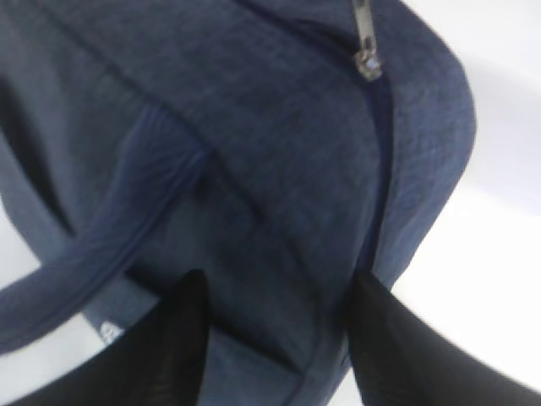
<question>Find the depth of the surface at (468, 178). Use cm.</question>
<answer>34 cm from the camera.</answer>
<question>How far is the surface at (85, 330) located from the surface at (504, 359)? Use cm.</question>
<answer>I get 27 cm.</answer>
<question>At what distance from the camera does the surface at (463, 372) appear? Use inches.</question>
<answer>I'd estimate 3 in.</answer>
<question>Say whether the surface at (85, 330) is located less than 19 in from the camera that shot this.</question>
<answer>yes</answer>
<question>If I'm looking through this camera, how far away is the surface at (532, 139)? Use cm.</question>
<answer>I'd estimate 37 cm.</answer>
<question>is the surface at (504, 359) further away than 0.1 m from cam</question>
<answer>yes</answer>
